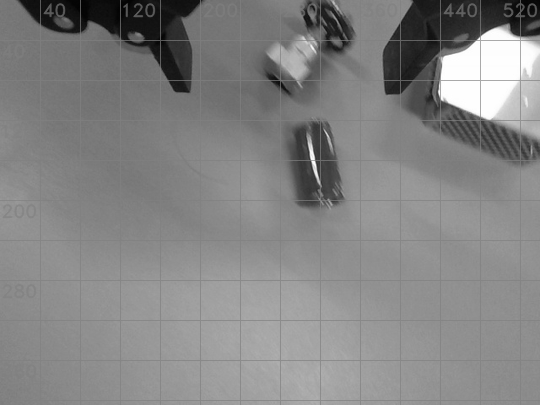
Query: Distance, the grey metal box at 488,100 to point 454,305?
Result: 17.0 centimeters
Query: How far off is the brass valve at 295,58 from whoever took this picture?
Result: 25.8 centimeters
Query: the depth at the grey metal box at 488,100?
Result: 26.8 centimeters
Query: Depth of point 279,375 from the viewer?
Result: 21.8 centimeters
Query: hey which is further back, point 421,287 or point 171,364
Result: Point 421,287
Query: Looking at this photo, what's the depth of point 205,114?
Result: 25.8 centimeters
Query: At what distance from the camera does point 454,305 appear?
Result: 25.4 centimeters
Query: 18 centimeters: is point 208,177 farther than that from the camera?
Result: Yep
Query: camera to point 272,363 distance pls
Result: 21.9 centimeters
